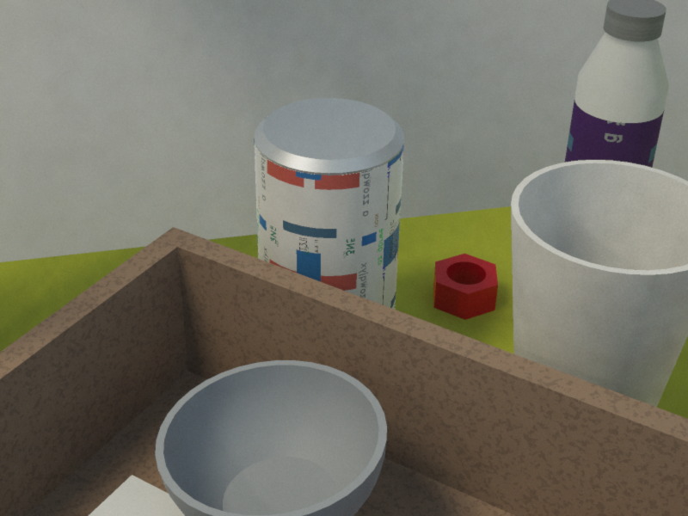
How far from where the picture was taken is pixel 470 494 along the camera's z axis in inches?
17.59

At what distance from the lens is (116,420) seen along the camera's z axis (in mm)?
470

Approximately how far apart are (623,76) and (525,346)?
0.579ft

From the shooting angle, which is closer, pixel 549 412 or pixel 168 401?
pixel 549 412

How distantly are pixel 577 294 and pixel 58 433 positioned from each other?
21.8 cm

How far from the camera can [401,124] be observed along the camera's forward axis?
934mm

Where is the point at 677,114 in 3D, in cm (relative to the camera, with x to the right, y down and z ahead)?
(31.2, -13.4, 99.5)

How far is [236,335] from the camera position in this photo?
478 mm

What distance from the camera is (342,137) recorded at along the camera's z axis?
17.98 inches

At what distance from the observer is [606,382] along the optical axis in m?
0.440

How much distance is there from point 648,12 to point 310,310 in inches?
9.70

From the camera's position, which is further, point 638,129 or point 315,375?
point 638,129

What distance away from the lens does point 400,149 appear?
0.457 m

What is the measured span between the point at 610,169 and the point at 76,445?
0.855ft

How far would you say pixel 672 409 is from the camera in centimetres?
49.8

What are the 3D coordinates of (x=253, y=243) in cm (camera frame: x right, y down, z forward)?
(-5.2, -0.8, 60.7)

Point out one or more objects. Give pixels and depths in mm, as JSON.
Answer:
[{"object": "nut", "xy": [465, 285], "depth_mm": 547}, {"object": "cup", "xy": [595, 302], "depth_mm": 413}]

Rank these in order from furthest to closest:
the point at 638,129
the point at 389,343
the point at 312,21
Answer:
1. the point at 312,21
2. the point at 638,129
3. the point at 389,343
